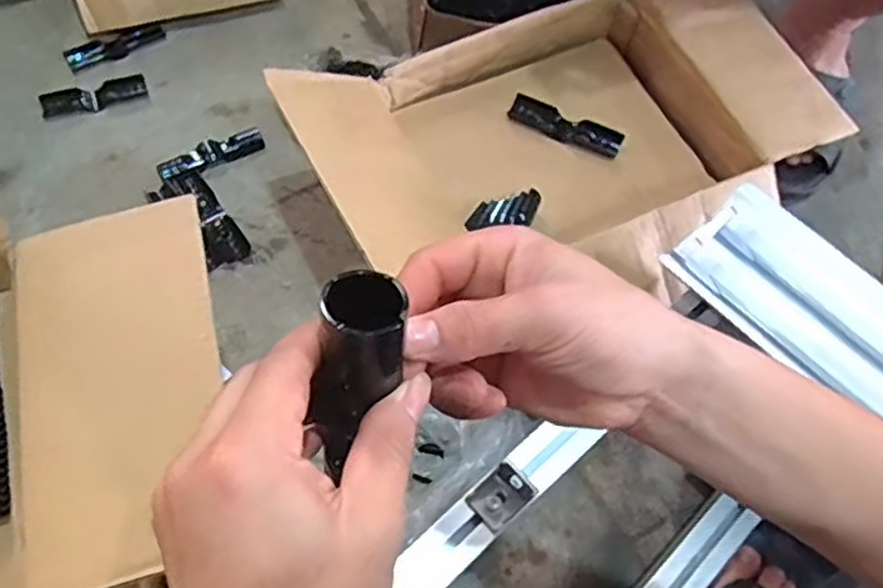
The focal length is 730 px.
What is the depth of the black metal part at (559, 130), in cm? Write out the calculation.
Edges: (510, 106), (620, 148)
Physical size ~ 13.2 cm
Apparent size = sqrt((620 - 510)**2 + (148 - 106)**2) = 118 px
Depth = focal length * physical size / apparent size = 730 * 13.2 / 118 = 81.7 cm
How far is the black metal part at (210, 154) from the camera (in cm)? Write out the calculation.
Edges: (156, 170), (263, 137)
Physical size ~ 13.5 cm
Apparent size = sqrt((263 - 156)**2 + (170 - 137)**2) = 112 px
Depth = focal length * physical size / apparent size = 730 * 13.5 / 112 = 88.0 cm
